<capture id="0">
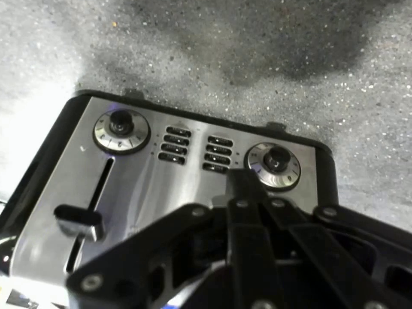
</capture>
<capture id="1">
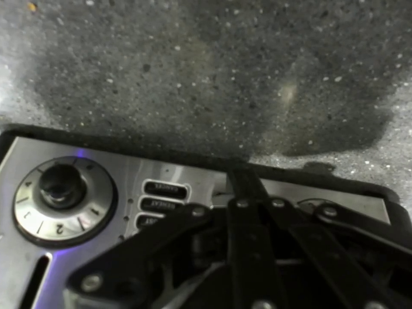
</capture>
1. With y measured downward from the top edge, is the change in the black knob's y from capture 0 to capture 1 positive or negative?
positive
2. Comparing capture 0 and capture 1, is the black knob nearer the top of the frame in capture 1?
no
